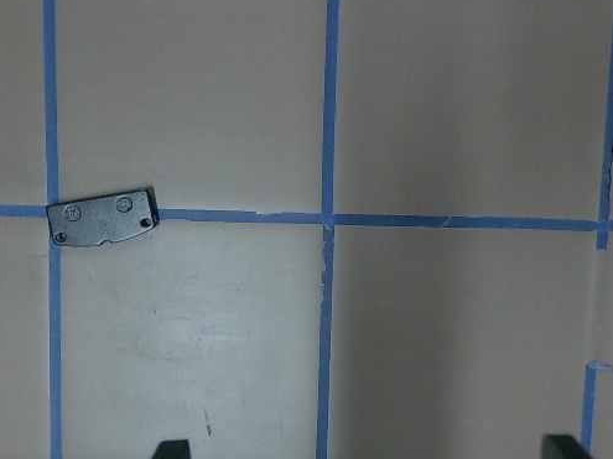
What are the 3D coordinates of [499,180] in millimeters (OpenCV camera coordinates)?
(169, -43, 500)

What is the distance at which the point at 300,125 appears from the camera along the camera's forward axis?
0.499 meters

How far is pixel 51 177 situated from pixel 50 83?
0.080 metres

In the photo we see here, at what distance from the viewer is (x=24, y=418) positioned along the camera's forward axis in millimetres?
520

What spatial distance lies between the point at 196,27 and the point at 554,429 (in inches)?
18.80

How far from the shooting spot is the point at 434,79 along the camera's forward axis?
0.495 metres

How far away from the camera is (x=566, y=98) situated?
1.623 ft

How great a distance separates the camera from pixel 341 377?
1.686 feet

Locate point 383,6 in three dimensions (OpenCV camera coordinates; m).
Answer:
(0.065, -0.189, 0.491)

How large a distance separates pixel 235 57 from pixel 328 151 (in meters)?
0.112

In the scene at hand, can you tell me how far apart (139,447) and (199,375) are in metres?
0.088

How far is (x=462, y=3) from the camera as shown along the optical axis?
1.607 feet

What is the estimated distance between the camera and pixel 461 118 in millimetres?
497

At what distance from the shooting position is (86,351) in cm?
51.5

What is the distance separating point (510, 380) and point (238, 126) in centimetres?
33.2

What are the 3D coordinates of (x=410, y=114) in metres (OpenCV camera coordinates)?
(0.090, -0.100, 0.497)

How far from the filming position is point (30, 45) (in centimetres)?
49.7

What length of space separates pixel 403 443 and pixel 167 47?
40.7cm
